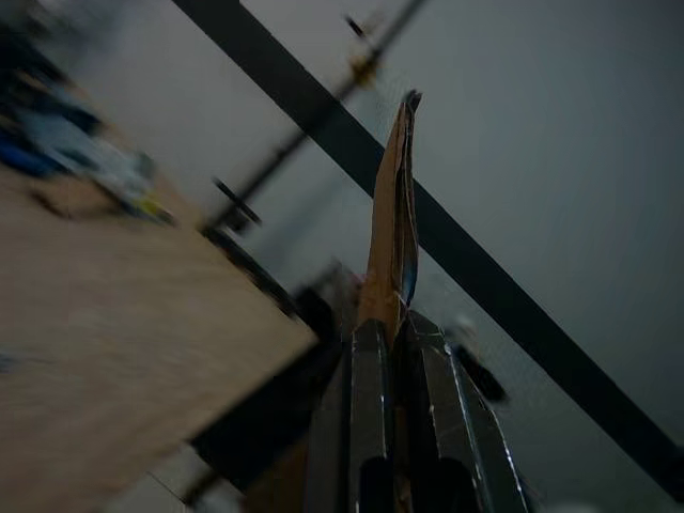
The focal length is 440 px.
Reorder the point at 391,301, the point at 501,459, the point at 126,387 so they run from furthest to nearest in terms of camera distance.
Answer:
1. the point at 126,387
2. the point at 391,301
3. the point at 501,459

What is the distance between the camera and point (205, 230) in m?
0.740

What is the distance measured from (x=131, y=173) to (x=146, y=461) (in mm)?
401

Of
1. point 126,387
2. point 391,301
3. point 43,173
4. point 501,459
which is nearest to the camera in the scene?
point 501,459

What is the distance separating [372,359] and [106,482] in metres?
0.219

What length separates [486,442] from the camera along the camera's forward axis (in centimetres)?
6.7

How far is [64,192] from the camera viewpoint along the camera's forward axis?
1.449 feet

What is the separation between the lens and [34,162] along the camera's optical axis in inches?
16.95

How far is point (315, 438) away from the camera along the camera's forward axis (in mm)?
71

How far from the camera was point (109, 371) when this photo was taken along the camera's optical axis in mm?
294

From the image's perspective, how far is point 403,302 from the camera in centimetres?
9.8

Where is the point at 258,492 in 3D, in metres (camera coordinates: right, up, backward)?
(-0.176, -0.449, -0.820)

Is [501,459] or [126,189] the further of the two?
[126,189]

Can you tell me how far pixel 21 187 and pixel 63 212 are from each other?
0.128 ft

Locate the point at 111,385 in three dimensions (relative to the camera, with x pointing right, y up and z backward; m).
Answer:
(-0.158, -0.085, -0.283)

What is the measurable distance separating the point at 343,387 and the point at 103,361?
281 millimetres

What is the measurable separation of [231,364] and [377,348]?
38.7 cm

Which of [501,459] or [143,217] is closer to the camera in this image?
[501,459]

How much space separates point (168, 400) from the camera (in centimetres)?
31.8

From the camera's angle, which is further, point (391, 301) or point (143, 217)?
point (143, 217)

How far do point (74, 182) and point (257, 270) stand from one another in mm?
342

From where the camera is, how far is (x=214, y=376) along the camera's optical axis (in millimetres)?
397

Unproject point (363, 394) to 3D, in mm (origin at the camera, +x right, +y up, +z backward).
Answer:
(2, -24, -75)
